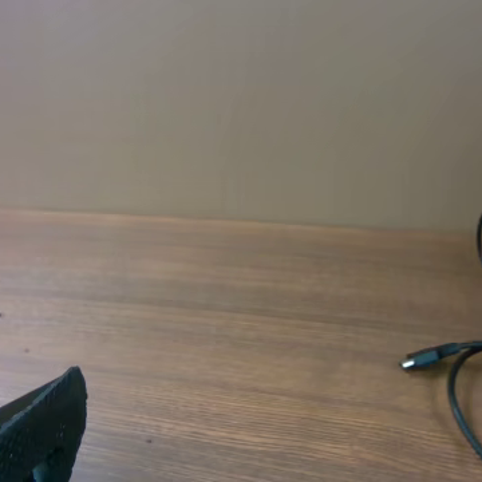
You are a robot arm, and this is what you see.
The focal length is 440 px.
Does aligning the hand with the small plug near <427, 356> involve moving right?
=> Yes
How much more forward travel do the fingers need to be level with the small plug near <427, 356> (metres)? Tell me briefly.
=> 0.223 m ahead.
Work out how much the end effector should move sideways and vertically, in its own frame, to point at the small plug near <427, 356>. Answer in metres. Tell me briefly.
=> Go 0.110 m right and 0.172 m down.
